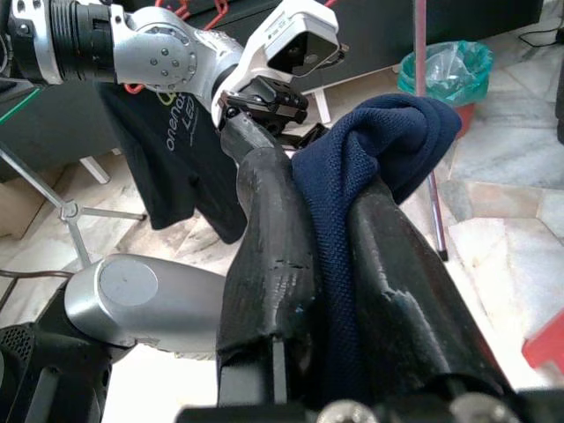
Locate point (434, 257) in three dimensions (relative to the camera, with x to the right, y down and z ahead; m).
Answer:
(0.027, 0.009, 0.064)

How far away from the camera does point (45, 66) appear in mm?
256

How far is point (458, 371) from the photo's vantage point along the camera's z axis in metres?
0.063

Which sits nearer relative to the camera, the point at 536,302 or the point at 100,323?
the point at 100,323

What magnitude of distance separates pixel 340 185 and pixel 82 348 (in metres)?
0.306

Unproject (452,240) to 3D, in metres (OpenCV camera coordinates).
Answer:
(0.456, 0.082, 0.957)

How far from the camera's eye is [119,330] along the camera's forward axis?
312 mm

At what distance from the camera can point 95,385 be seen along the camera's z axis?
0.287 meters

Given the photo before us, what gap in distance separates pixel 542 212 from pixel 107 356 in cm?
104.3

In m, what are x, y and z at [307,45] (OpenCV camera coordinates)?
(0.017, -0.111, 0.239)

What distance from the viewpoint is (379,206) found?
6.9cm

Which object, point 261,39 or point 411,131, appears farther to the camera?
point 261,39

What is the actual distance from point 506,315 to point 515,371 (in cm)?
11.9

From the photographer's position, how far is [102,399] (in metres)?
0.292

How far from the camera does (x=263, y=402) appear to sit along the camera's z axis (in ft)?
0.218

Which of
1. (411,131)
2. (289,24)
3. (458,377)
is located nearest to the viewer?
(458,377)

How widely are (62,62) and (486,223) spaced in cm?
100.6

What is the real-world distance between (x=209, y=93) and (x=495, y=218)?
3.022 ft

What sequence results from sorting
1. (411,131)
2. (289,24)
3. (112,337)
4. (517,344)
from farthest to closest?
(517,344)
(112,337)
(289,24)
(411,131)

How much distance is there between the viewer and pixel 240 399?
6.7 cm

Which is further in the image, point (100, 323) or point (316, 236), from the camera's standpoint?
point (100, 323)

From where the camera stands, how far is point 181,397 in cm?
94.1

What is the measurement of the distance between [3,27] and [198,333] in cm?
29.1
